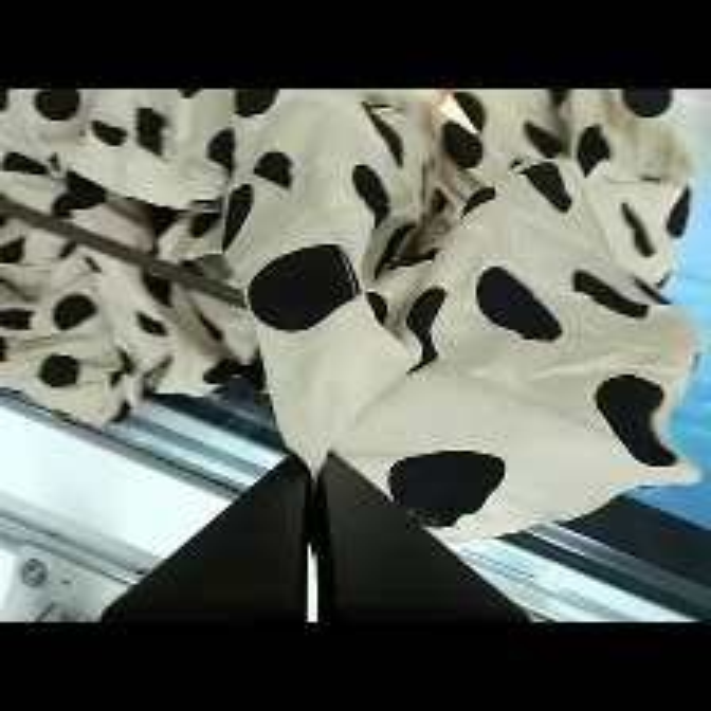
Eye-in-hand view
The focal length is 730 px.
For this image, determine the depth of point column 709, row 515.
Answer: 46.4 cm
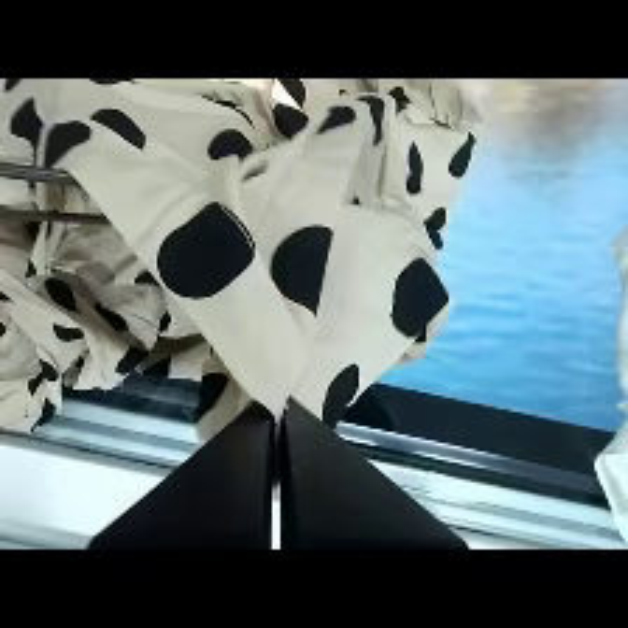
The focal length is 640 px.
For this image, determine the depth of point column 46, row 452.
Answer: 51.4 cm
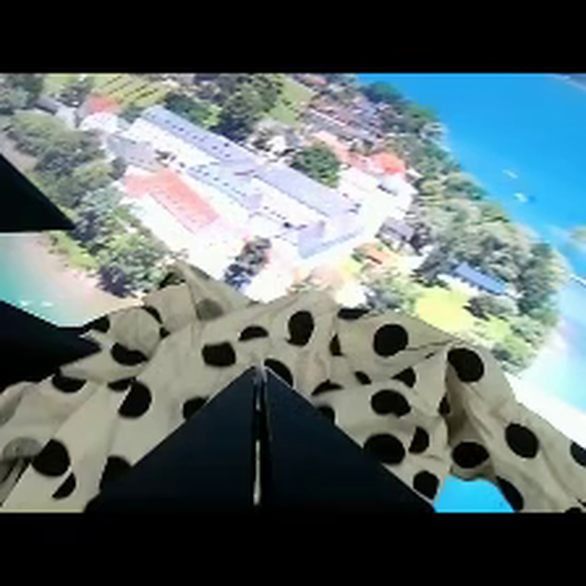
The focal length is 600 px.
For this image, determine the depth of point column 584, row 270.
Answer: 43.4 cm
